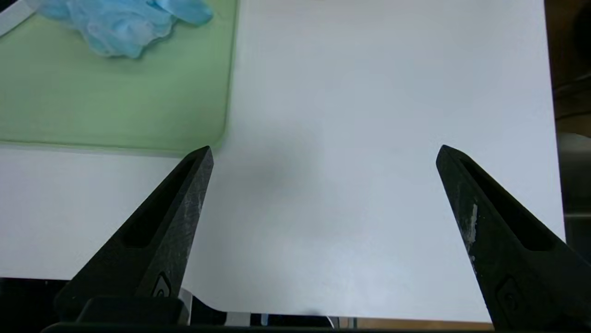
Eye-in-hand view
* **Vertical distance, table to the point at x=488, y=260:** 10.1 in
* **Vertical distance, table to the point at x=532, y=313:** 10.7 in
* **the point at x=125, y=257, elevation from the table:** 10.6 in
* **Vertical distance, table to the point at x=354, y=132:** 0.0 in
